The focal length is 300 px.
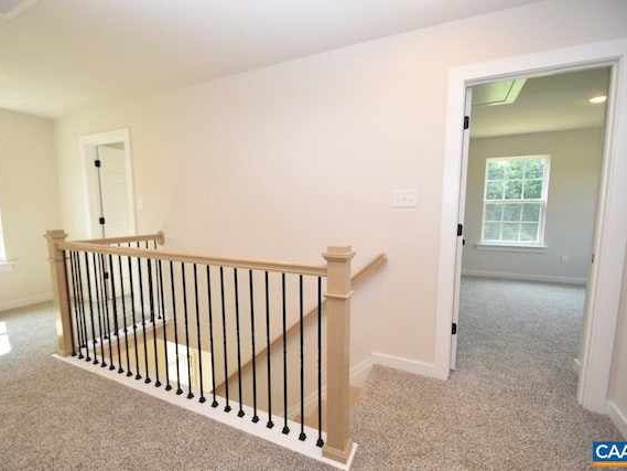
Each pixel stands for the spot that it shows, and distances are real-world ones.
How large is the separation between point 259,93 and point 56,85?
206 centimetres

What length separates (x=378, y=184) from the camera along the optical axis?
2206mm

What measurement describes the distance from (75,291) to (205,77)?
7.28ft

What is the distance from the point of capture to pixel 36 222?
3.77 m

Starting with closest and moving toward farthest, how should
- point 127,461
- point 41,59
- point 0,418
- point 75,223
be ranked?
point 127,461
point 0,418
point 41,59
point 75,223

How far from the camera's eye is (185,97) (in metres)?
2.97

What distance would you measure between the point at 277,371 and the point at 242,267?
1.80 meters

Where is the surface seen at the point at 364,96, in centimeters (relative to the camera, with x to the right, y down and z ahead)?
(37, -102, 220)

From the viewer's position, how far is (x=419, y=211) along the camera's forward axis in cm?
210

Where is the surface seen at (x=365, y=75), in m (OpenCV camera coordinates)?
(0.37, -1.16, 2.18)

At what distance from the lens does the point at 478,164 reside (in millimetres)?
5319

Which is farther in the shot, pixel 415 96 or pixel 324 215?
pixel 324 215

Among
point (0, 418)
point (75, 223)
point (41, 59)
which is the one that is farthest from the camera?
point (75, 223)

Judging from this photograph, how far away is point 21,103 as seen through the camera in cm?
325

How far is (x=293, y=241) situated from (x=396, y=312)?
1000mm

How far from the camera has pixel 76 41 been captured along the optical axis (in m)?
2.05

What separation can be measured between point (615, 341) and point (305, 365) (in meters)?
2.08

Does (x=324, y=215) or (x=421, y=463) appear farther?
(x=324, y=215)

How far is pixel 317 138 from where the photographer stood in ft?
7.85

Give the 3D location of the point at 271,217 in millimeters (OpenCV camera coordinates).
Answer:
(-379, -159, 2650)

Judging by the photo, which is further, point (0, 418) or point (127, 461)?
point (0, 418)

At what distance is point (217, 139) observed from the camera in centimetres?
284

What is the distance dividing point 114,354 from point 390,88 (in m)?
3.46
